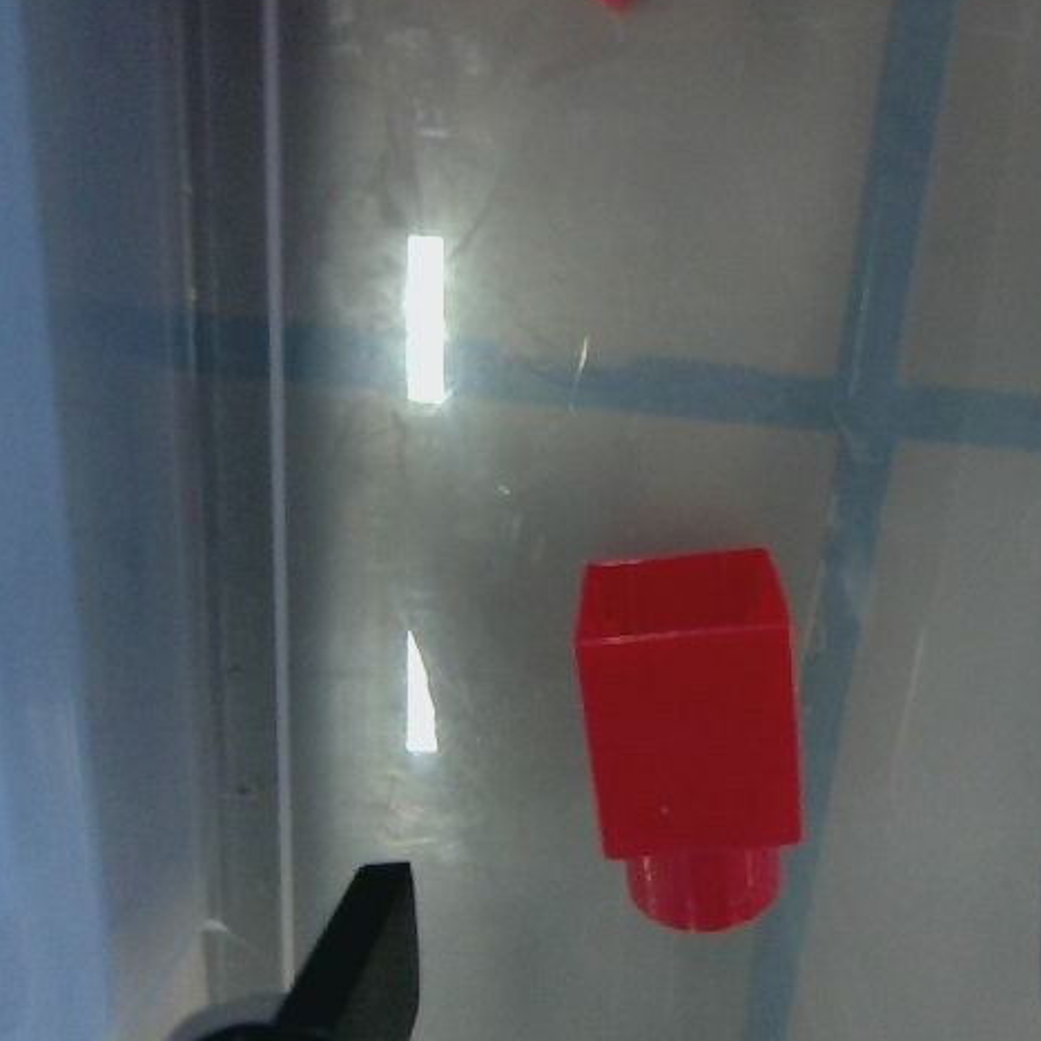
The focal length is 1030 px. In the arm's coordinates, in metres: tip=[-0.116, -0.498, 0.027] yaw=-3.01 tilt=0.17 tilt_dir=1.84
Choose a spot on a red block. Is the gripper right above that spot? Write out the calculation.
Red block: at (687, 741)
Going straight down, the gripper lands at: (723, 880)
Offset right in the picture ≈ -0.007 m
Offset up in the picture ≈ 0.027 m
Picture right, in the arm's axes = (cos(yaw), sin(yaw)) = (cos(-3.01), sin(-3.01)) = (-0.991, -0.131)
Picture up, in the arm's axes = (-sin(yaw), cos(yaw)) = (0.131, -0.991)
Move = offset right * picture right + offset up * picture up = -0.007 * (-0.991, -0.131) + 0.027 * (0.131, -0.991) = (0.010, -0.026) m
New position = tip + move = (-0.116, -0.498) + (0.010, -0.026) = (-0.106, -0.524) m
Length of the move = sqrt(0.010^2 + (-0.026)^2) = 0.028 m
Lined up (within 0.02 m)? 0.028 >= 0.02, so no
